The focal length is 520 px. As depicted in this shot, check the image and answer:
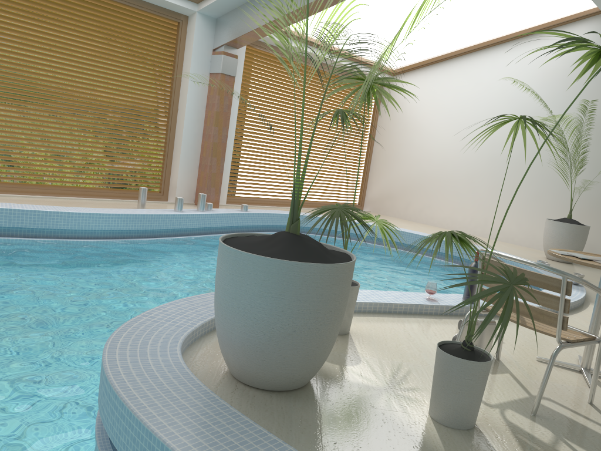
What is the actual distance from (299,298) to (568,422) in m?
1.49

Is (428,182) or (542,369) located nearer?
(542,369)

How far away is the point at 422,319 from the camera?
12.9ft

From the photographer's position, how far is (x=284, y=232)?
8.08 feet

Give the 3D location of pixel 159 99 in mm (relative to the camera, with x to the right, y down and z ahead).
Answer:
(-2311, -2070, 8557)

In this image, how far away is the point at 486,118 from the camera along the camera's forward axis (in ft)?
34.2

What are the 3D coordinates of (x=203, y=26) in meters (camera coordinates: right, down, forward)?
(-1.54, -3.18, 8.31)

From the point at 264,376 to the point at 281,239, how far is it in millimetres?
615

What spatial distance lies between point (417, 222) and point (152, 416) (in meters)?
10.1

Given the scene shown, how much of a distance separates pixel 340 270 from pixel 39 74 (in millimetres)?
6600

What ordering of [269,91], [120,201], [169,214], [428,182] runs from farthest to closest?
[428,182] → [269,91] → [120,201] → [169,214]

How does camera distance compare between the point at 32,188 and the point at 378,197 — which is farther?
the point at 378,197

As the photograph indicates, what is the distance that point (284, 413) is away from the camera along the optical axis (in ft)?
7.26

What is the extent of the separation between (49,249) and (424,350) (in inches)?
160

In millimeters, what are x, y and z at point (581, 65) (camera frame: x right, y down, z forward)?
(4972, -2825, 9195)

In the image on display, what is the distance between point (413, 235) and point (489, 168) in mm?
2789

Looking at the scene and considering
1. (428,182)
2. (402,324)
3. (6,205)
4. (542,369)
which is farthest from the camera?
(428,182)

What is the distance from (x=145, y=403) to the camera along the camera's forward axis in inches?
77.6

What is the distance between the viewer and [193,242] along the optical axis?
6.94 metres

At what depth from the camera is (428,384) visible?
274 cm

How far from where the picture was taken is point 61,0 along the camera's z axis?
720 centimetres

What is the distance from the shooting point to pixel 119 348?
2423 mm

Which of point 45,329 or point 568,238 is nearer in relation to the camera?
point 45,329
